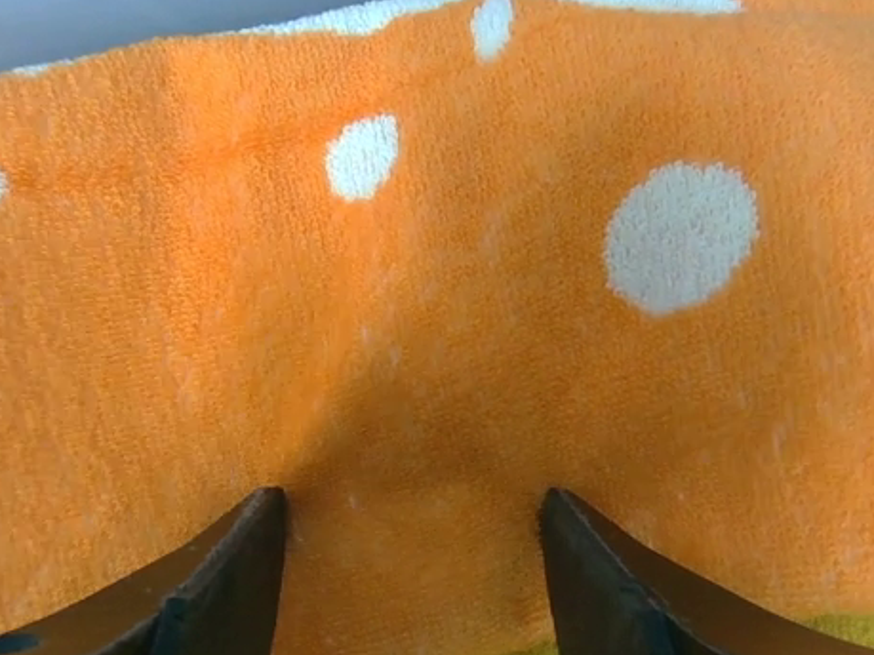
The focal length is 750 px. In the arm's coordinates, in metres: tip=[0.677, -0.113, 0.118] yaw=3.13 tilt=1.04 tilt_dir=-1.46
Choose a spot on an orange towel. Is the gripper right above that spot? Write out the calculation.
Orange towel: at (652, 244)
Where the gripper would land: (411, 507)
Offset right in the picture ~ 0.048 m
Offset up in the picture ~ 0.050 m
Picture right, in the arm's axes = (cos(yaw), sin(yaw)) = (cos(3.13), sin(3.13)) = (-1.000, 0.012)
Picture up, in the arm's axes = (-sin(yaw), cos(yaw)) = (-0.012, -1.000)
Move = offset right * picture right + offset up * picture up = 0.048 * (-1.000, 0.012) + 0.050 * (-0.012, -1.000) = (-0.049, -0.049) m
Goal = tip + move = (0.677, -0.113) + (-0.049, -0.049) = (0.628, -0.162) m
Distance to move = sqrt((-0.049)**2 + (-0.049)**2) = 0.069 m
Lined up (within 0.02 m)? 0.069 >= 0.02, so no
